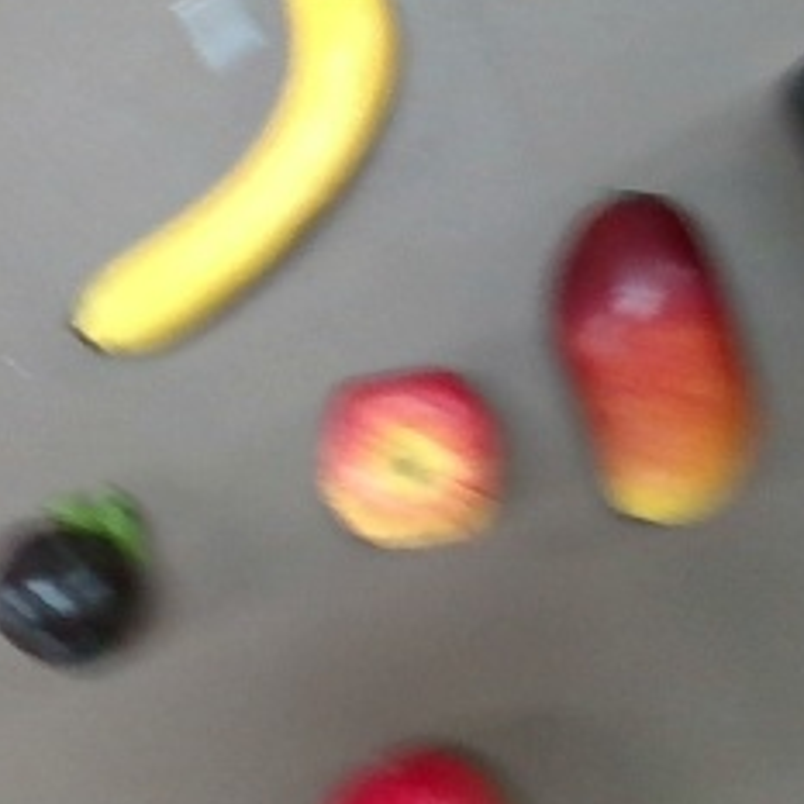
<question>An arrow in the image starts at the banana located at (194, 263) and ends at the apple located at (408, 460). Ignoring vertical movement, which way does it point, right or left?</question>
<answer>right</answer>
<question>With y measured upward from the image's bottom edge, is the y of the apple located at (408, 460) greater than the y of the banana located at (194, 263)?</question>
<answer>no</answer>
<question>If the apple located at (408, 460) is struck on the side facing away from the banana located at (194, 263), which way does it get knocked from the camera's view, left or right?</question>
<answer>left</answer>
